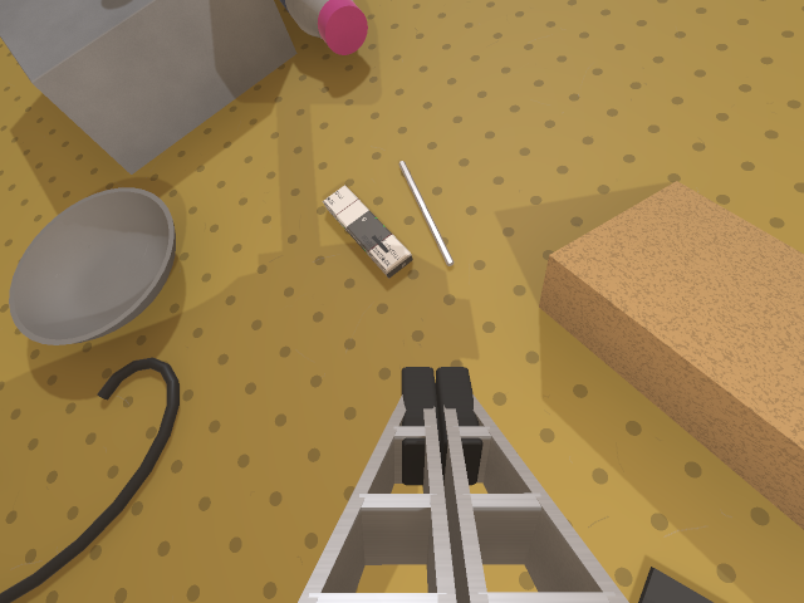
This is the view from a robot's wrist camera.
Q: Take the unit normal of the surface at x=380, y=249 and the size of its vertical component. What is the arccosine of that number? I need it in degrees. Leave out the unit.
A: 0
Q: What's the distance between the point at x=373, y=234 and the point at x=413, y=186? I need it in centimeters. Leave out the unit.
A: 4
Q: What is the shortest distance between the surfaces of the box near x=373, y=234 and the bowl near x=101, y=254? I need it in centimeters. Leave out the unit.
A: 8
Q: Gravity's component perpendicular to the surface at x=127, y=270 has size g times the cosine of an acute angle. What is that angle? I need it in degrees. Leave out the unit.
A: 0
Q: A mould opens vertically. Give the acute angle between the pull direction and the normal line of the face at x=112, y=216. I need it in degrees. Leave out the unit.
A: 47
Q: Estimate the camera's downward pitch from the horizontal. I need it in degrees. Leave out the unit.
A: 63
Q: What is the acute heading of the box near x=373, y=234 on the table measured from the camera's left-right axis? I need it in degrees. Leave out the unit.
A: 53
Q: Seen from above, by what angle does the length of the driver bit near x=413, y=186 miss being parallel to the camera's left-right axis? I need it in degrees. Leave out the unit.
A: 70
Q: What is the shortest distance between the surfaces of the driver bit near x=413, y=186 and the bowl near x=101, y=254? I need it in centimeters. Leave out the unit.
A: 13
